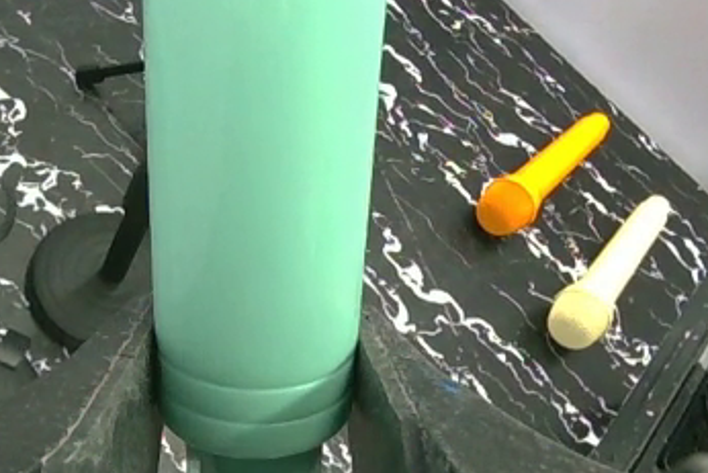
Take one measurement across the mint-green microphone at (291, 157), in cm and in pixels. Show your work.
Real span ≈ 3.1 cm
Opposite edges: (148, 157), (371, 157)
Span in pixels = 371 - 148 = 223 px
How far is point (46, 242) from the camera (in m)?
0.555
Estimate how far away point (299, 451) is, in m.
0.123
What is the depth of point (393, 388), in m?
0.100
